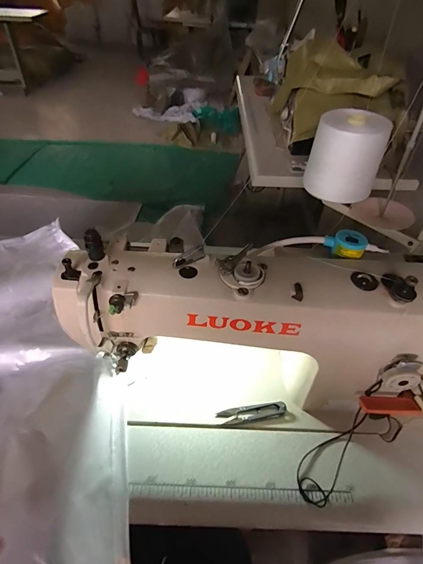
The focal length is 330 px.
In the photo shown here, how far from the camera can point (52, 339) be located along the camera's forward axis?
1.787ft

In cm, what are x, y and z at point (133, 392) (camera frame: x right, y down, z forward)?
(-11.9, 16.8, 50.6)

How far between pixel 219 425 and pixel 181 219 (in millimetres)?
1214

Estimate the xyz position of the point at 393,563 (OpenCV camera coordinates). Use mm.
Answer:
(292, 452, 531)

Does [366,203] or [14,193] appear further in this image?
[14,193]

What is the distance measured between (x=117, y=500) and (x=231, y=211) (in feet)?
7.230

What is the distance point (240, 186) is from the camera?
2.585 m

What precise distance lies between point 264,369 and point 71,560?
35.0cm

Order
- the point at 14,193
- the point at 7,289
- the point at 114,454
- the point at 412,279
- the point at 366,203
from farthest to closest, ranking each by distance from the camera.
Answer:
the point at 14,193 → the point at 366,203 → the point at 7,289 → the point at 114,454 → the point at 412,279

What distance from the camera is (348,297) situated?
0.363 m

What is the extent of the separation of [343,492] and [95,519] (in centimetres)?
30.4

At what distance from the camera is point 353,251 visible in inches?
16.65

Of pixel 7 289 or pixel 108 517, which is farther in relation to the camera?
pixel 7 289

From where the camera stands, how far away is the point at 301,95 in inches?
40.59

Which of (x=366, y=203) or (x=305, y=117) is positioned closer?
(x=366, y=203)

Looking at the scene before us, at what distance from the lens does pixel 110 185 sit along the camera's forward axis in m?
2.450

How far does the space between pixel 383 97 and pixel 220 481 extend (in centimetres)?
105.8

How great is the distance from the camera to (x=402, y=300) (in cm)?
35.1

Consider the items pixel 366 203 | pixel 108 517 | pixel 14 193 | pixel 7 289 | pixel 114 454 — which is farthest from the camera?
pixel 14 193

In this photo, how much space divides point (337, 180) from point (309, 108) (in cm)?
44.4

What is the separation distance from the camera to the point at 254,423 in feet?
1.564

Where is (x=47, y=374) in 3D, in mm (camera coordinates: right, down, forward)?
(-243, 137, 491)

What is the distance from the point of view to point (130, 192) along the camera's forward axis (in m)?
2.465
